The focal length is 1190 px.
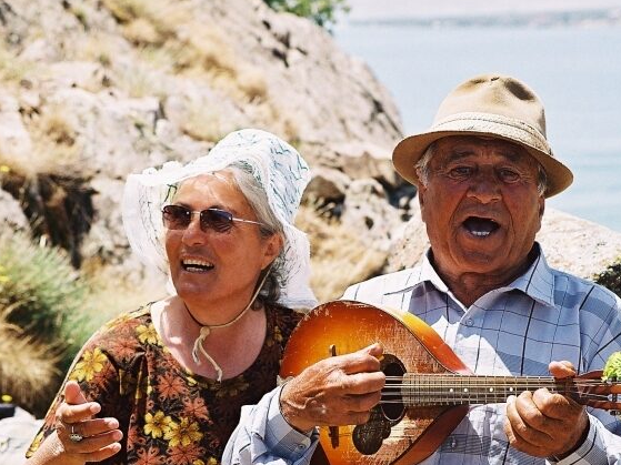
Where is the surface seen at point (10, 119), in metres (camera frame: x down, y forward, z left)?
(-0.89, 9.43, 2.37)

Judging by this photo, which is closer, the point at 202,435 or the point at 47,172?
the point at 202,435

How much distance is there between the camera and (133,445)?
134 inches

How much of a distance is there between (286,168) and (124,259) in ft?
17.1

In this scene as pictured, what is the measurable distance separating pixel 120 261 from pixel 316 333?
539 cm

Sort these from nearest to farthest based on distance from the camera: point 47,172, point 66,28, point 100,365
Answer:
point 100,365 < point 47,172 < point 66,28

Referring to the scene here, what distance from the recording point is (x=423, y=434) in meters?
3.25

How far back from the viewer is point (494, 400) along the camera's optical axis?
3.04m

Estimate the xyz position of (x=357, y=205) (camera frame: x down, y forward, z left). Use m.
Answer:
(-0.25, 11.21, -0.44)

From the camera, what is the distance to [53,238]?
8.55m

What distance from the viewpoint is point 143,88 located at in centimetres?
1170

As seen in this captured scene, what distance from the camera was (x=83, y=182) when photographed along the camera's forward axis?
888 cm

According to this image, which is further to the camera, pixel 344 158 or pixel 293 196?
pixel 344 158

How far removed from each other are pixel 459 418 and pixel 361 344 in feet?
1.19

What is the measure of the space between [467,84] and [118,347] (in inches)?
53.0

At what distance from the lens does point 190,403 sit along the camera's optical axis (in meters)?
3.47

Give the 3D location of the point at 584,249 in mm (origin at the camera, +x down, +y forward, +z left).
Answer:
(66, 4667, -1083)

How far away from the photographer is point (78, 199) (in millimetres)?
8782

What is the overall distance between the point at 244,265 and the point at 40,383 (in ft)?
11.9

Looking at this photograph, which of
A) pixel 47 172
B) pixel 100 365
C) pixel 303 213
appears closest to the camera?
pixel 100 365

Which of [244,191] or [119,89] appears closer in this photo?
[244,191]

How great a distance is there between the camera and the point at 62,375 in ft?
23.4

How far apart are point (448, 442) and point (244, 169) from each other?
39.8 inches
